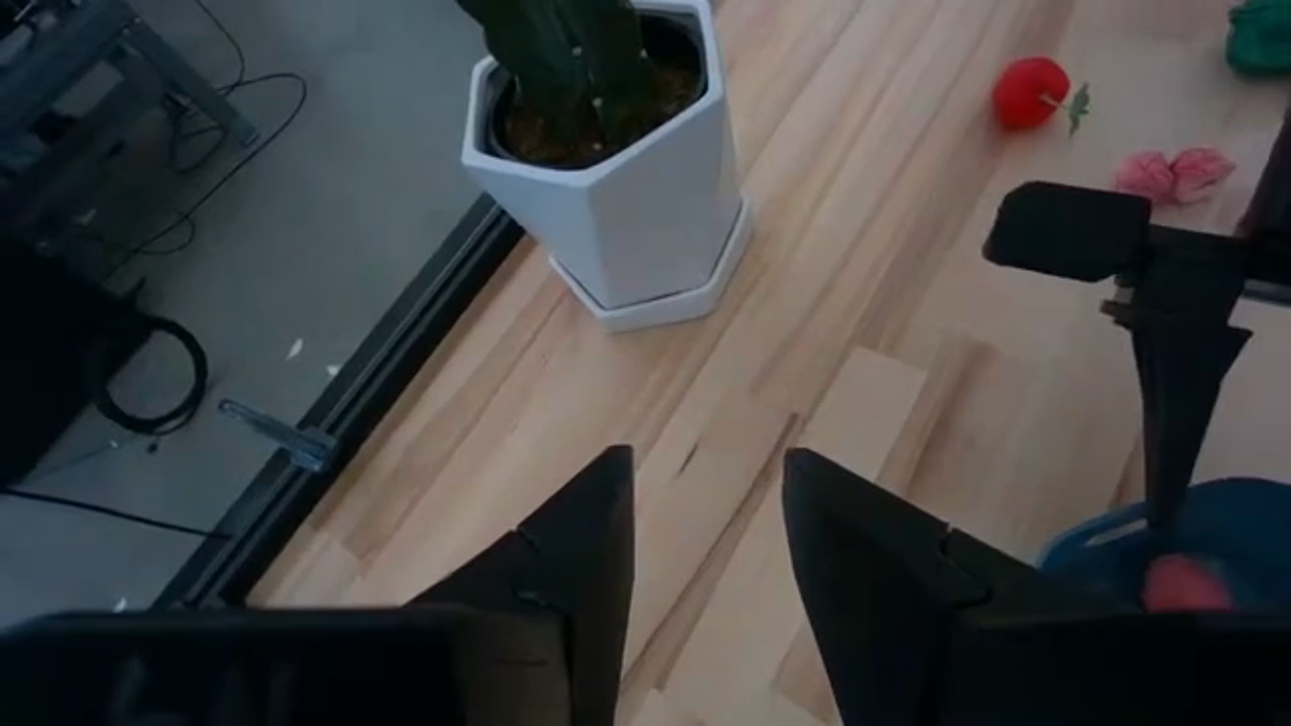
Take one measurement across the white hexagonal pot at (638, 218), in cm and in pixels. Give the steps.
True span ≈ 12.3 cm
Opposite edges: (489, 193), (733, 147)
Span in the image = √((733 − 489)² + (193 − 147)²) = 248 px
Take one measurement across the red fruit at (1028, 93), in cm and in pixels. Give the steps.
True span ≈ 3.8 cm
Opposite edges: (1005, 70), (1050, 115)
Span in the image = √((1050 − 1005)² + (115 − 70)²) = 64 px
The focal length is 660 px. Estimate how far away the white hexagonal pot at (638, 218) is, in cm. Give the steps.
Distance from the camera = focal length × true span / span in the image = 660 × 12.3 / 248 = 32.7 cm
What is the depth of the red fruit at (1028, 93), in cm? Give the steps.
Distance from the camera = focal length × true span / span in the image = 660 × 3.8 / 64 = 39.2 cm
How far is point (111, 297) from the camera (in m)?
1.906
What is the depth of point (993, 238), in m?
0.206
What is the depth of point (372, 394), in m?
0.425
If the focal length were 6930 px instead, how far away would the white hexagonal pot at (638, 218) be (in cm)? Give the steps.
Distance from the camera = focal length × true span / span in the image = 6930 × 12.3 / 248 = 343.7 cm
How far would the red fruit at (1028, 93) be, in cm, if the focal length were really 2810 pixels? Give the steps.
Distance from the camera = focal length × true span / span in the image = 2810 × 3.8 / 64 = 166.8 cm
